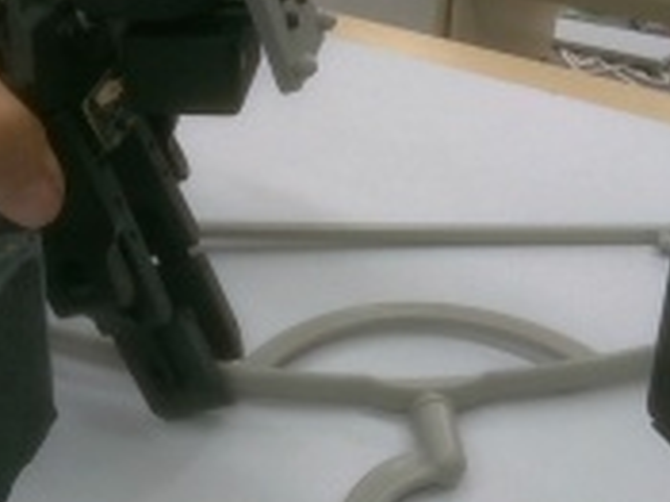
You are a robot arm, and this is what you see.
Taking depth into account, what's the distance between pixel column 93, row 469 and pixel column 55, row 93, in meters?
Roughly 0.117 meters.
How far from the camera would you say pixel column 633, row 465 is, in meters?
Somewhere near 0.256 meters.
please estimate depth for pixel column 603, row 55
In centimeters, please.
I'd estimate 230.4 centimeters.
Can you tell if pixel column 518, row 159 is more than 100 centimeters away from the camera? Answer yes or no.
no
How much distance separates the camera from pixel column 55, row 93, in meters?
0.192 meters or so.
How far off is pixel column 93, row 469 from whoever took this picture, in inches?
Maybe 9.7 inches.
